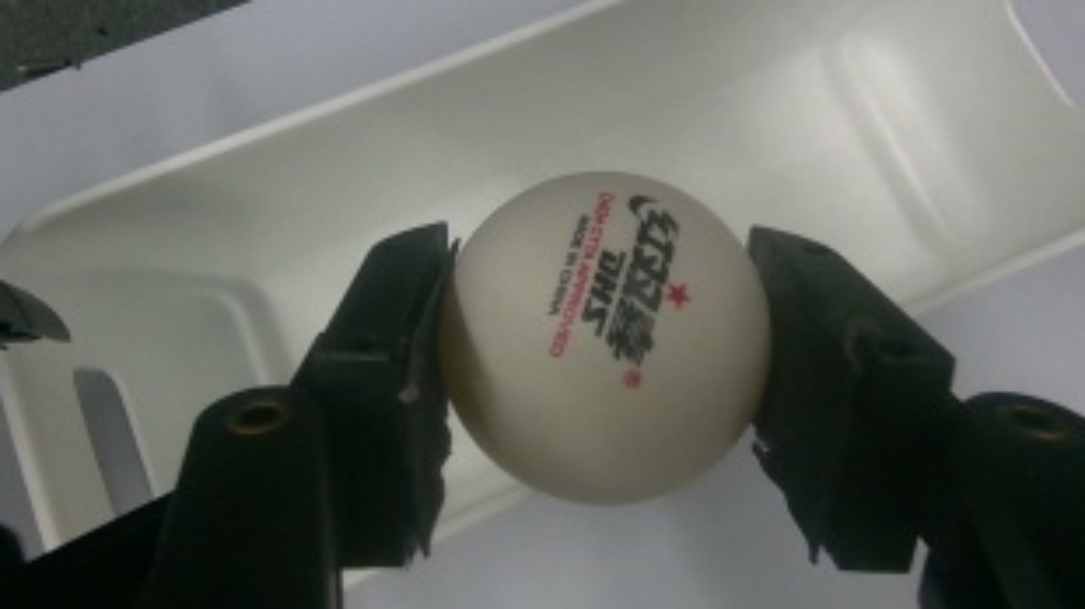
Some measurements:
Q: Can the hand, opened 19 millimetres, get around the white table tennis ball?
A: nope
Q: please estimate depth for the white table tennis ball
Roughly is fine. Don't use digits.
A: eighty-three millimetres
